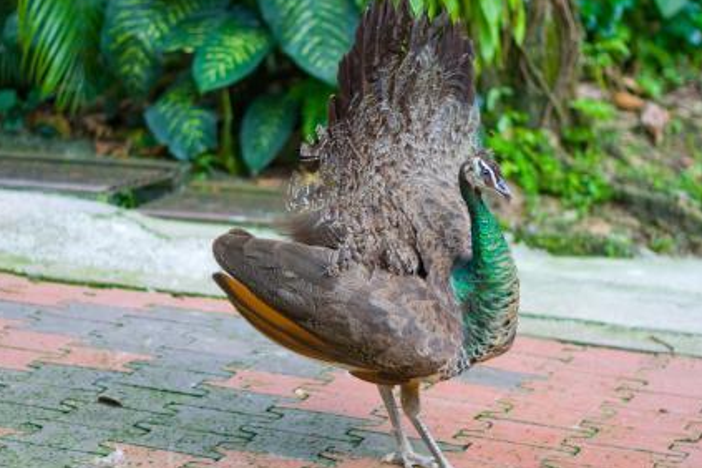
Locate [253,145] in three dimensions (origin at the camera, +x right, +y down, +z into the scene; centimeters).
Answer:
(-52, -47, 720)

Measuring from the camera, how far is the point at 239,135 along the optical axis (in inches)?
293

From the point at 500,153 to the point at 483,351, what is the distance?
362 cm

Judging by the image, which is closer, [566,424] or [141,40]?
[566,424]

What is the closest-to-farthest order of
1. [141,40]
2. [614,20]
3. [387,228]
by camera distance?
[387,228], [141,40], [614,20]

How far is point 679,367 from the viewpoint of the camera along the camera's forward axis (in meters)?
5.10

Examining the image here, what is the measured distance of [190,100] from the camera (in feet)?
24.0

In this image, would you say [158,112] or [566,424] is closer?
[566,424]

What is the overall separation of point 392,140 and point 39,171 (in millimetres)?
3315

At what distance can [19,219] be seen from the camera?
6224 millimetres

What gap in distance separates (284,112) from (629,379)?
2.93 meters

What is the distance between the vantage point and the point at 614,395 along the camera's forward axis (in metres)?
4.79

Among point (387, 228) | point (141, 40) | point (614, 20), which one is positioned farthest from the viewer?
point (614, 20)

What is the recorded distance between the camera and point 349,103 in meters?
4.23

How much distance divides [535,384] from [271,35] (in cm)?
292

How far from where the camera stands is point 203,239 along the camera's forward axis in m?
6.13

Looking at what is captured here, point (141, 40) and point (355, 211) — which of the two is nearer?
point (355, 211)

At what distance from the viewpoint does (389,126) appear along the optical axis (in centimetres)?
420

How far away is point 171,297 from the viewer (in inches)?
222

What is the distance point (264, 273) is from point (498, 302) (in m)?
0.69

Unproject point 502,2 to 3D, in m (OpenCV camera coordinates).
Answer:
(0.79, -1.21, 7.12)

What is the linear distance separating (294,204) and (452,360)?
2.72ft

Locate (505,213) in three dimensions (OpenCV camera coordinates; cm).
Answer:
(82, -11, 722)
